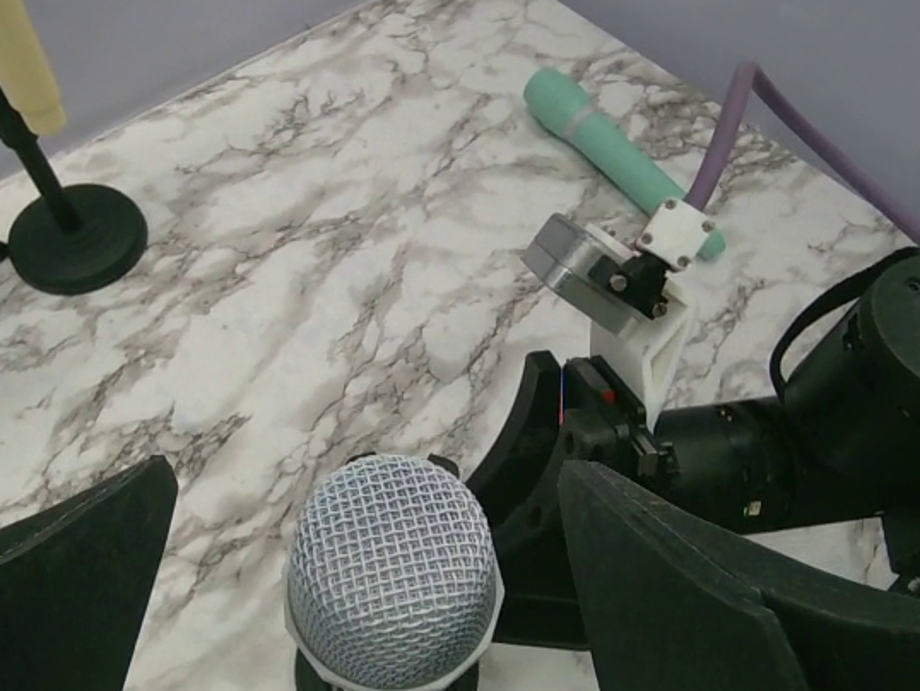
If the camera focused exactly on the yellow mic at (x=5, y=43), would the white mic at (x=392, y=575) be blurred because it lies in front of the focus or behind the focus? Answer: In front of the focus
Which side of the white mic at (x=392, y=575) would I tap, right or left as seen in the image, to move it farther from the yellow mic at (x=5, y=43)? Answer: Left
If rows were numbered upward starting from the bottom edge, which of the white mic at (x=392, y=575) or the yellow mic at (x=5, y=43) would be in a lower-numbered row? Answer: The white mic
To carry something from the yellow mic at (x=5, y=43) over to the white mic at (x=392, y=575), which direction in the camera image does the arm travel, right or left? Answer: Right
